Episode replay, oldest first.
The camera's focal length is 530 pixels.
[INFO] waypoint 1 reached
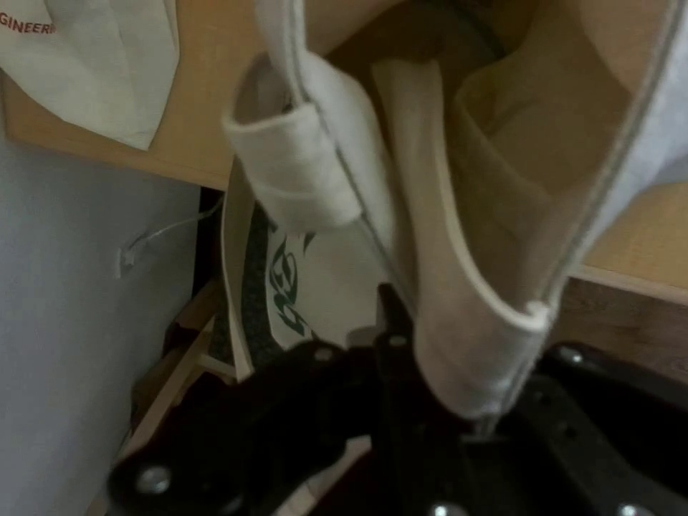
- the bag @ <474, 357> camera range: 9.5 cm
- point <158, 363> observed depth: 132.3 cm
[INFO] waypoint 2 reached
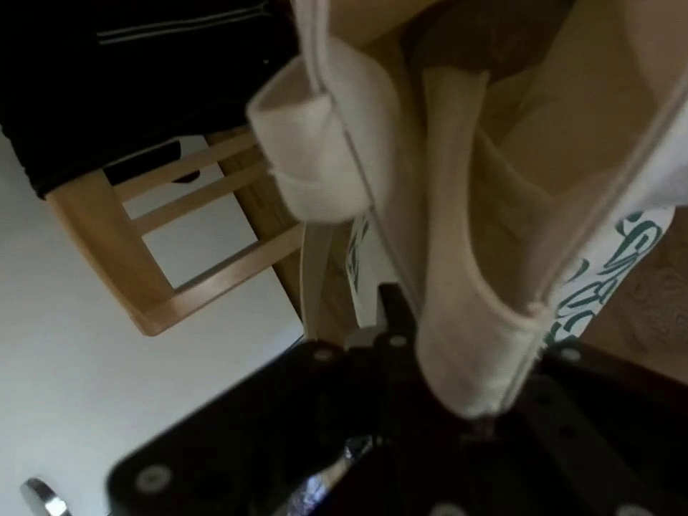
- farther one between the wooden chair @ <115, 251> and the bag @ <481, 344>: The wooden chair
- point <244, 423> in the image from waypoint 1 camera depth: 9.5 cm
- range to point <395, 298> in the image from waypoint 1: 15.3 cm
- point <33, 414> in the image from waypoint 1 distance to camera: 86.3 cm
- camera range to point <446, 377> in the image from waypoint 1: 10.1 cm
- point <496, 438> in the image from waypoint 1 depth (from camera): 9.8 cm
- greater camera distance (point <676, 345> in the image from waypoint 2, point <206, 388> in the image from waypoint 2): Point <206, 388> in the image from waypoint 2
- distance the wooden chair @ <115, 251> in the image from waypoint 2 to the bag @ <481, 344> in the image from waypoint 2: 57.0 cm
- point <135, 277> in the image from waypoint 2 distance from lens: 59.1 cm
